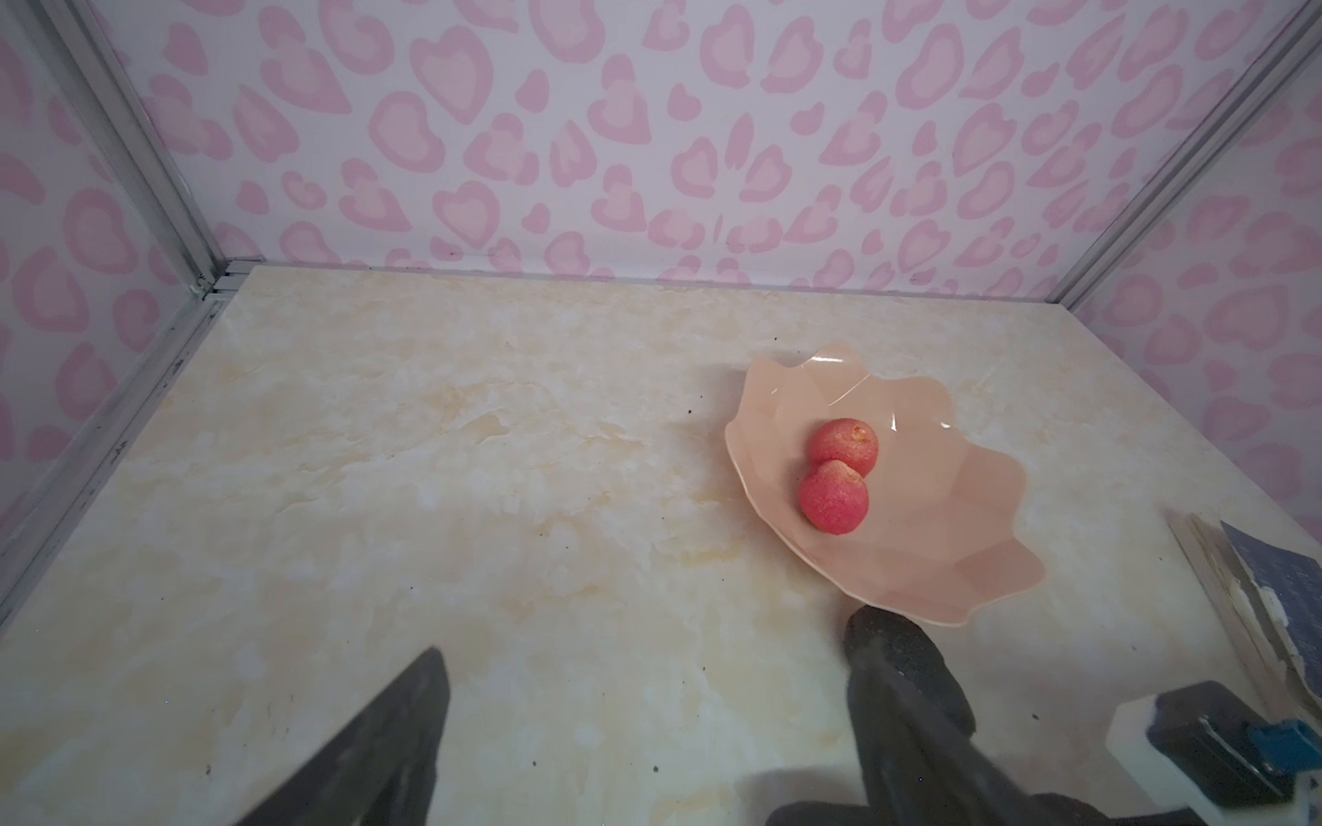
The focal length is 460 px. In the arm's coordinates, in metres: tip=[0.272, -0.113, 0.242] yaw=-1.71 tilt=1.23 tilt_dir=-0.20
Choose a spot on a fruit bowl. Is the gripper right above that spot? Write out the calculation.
Fruit bowl: at (934, 557)
Going straight down, the gripper lands at: (578, 807)
Offset right in the picture ≈ 0.271 m
Offset up in the picture ≈ 0.146 m
Picture right, in the arm's axes = (cos(yaw), sin(yaw)) = (cos(-1.71), sin(-1.71)) = (-0.139, -0.990)
Picture up, in the arm's axes = (-sin(yaw), cos(yaw)) = (0.990, -0.139)
Move = offset right × picture right + offset up × picture up = 0.271 × (-0.139, -0.990) + 0.146 × (0.990, -0.139) = (0.107, -0.289) m
Goal = tip + move = (0.272, -0.113) + (0.107, -0.289) = (0.379, -0.402) m
Distance to move = √(0.107² + (-0.289)²) = 0.308 m
Lined up (within 0.02 m)? 0.308 ≥ 0.02, so no
